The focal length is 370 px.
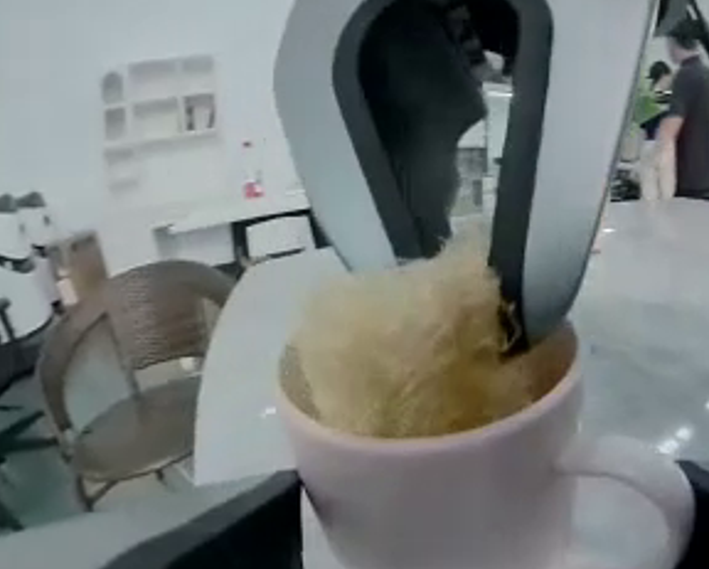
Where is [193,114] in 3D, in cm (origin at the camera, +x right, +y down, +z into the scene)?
(-138.4, -136.1, 303.0)

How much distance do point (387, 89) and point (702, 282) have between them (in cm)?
39.8

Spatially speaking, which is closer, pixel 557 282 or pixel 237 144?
pixel 557 282

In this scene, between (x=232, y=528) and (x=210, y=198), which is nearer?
(x=232, y=528)

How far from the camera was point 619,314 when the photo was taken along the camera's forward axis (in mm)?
260

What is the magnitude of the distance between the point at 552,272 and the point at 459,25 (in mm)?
85

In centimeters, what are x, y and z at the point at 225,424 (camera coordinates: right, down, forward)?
(-8.3, 8.5, 23.2)

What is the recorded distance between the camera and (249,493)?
0.074 meters

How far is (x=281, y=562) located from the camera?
0.233 ft

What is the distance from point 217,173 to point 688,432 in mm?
3484

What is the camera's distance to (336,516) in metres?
0.076

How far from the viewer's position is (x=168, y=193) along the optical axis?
311.8cm

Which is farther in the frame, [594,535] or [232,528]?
[594,535]

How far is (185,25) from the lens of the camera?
111.07 inches

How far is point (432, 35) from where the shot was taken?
10.6cm

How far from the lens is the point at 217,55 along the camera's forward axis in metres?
2.955

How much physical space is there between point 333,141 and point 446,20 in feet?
0.179

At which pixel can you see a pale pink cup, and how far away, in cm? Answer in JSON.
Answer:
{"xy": [436, 491], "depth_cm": 5.9}
